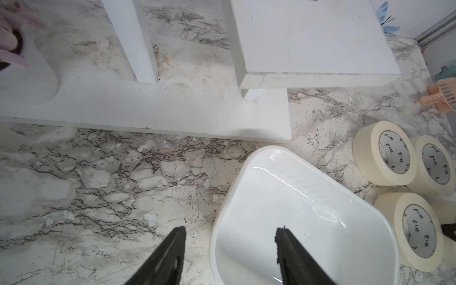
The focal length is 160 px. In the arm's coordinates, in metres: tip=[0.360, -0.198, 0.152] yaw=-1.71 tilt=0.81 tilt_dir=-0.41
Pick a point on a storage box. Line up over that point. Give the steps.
Storage box: at (296, 197)
Where the gripper would land: (202, 214)
Gap right in the picture: about 0.154 m
Gap up in the picture: about 0.022 m
Picture right, in the arm's axes = (cos(yaw), sin(yaw)) = (cos(-1.71), sin(-1.71)) = (-0.139, -0.990)
Picture up, in the arm's axes = (-sin(yaw), cos(yaw)) = (0.990, -0.139)
Move = gap right * picture right + gap up * picture up = 0.154 * (-0.139, -0.990) + 0.022 * (0.990, -0.139) = (0.000, -0.156) m
Goal = tip + move = (0.360, -0.198) + (0.000, -0.156) = (0.360, -0.354) m
Length of the move = sqrt(0.000^2 + (-0.156)^2) = 0.156 m
Lined up already (within 0.02 m)? 0.156 >= 0.02, so no
